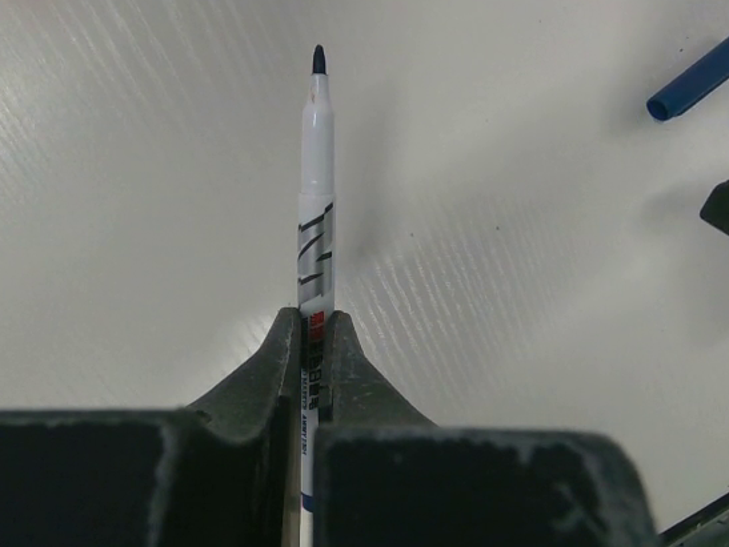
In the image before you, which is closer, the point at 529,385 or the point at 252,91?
the point at 252,91

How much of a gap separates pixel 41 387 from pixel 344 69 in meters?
0.148

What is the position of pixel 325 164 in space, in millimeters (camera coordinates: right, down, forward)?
(-10, -27, 130)

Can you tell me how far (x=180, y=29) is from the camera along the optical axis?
0.512 feet

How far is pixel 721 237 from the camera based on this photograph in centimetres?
22.6

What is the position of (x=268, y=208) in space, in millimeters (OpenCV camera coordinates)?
(-33, -22, 176)

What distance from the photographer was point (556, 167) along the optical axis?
19.9 cm

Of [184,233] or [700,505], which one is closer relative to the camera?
[184,233]

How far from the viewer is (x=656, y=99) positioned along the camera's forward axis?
0.195 metres

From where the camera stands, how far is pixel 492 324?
208mm

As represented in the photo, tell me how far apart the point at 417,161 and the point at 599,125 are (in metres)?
0.073

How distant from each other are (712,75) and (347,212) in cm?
14.6

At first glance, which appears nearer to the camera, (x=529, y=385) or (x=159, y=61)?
(x=159, y=61)

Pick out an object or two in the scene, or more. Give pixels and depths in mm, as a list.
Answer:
- white pen (316,190): 130 mm

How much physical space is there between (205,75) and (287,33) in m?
0.029

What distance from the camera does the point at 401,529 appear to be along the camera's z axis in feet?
0.099

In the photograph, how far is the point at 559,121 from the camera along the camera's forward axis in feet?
0.638

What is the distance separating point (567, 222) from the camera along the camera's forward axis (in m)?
0.205
